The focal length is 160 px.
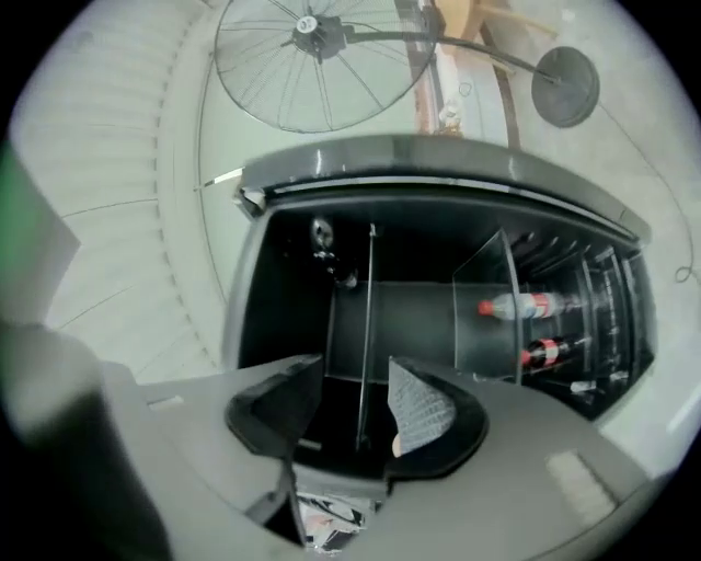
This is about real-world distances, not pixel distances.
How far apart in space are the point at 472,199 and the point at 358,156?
0.158 m

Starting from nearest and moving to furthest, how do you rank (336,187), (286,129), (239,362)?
1. (239,362)
2. (336,187)
3. (286,129)

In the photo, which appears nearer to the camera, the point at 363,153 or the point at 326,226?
the point at 363,153

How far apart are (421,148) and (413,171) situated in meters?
0.030

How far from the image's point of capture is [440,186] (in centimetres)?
19.1

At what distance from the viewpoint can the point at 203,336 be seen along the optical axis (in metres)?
1.563

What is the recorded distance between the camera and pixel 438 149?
0.479 feet

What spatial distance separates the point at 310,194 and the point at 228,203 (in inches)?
63.47

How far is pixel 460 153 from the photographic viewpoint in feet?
0.467

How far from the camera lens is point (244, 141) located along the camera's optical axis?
103.5cm

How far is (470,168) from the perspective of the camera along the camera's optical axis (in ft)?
0.467

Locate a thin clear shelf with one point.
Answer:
(367,319)

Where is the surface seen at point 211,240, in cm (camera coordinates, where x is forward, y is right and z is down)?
(141.4, -149.0, -38.1)

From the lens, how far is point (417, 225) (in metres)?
0.234

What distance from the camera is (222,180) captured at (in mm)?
1179

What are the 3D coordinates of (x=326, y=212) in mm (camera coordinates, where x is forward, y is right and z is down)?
(223, -37, -91)

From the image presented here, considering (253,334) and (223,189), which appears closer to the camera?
(253,334)

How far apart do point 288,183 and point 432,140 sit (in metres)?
0.181

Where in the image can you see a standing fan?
(311,55)
